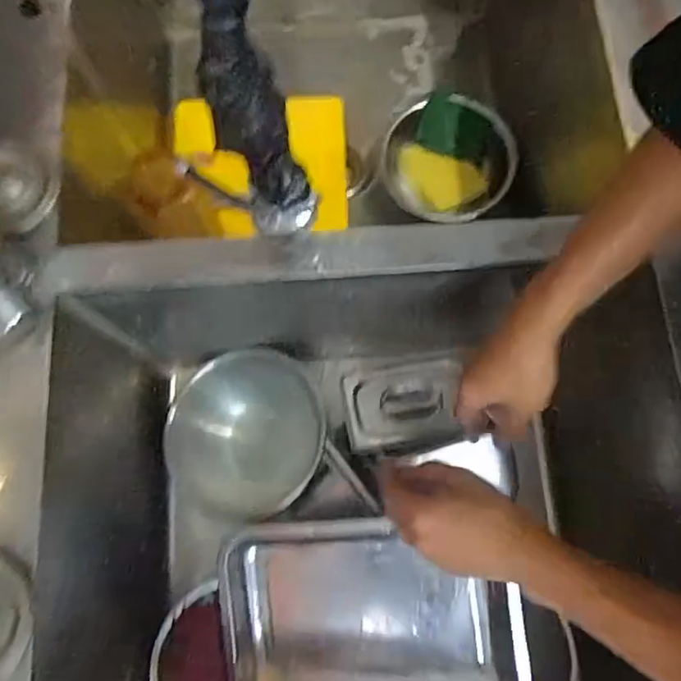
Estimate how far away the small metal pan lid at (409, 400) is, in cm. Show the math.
Edges: (341, 386), (459, 386)
True size ≈ 15.2 cm
Size in pixels = 459 − 341 = 118 px
Focal length ≈ 570 px
Depth = focal length × true size ÷ size in pixels = 570 × 15.2 ÷ 118 = 73.4 cm
